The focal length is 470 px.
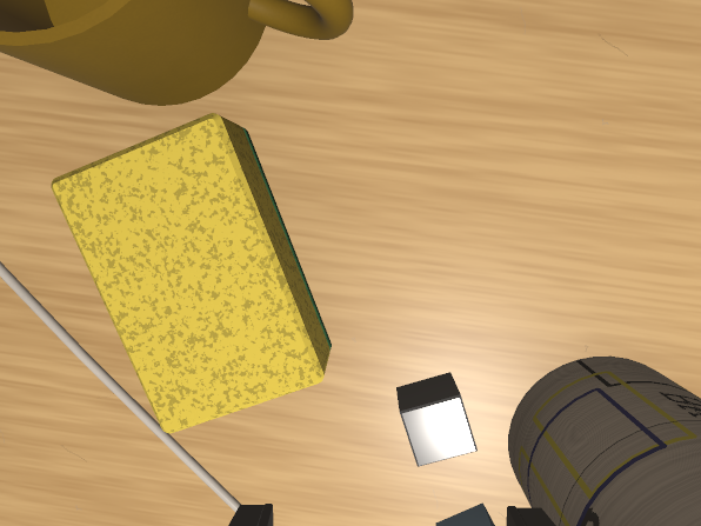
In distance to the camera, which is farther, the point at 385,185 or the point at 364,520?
the point at 364,520

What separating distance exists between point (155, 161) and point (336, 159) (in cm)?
6.8

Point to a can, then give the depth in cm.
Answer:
(620, 458), 13.4 cm

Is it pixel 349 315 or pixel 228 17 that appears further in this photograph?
pixel 349 315

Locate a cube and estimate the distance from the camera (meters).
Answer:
(435, 419), 0.177 meters

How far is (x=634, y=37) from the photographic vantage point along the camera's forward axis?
0.177 metres

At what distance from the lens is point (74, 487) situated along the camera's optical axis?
21.4 cm

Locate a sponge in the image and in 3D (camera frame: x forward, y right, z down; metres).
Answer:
(197, 272), at (0.159, -0.052, 0.003)

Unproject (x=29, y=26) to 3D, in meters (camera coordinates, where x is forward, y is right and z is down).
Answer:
(0.164, -0.111, -0.082)

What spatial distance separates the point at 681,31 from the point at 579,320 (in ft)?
0.372

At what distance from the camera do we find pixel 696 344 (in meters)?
0.193

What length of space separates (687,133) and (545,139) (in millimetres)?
53

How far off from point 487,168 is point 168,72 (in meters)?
0.119

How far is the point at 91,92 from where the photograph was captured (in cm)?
18.8

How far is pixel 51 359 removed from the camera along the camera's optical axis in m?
0.205

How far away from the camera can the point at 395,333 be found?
19.7cm

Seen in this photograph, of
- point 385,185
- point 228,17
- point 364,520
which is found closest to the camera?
point 228,17

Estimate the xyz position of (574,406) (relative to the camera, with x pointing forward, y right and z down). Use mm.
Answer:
(165, 78, 50)

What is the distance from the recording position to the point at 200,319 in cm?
16.1

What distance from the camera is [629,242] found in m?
0.188
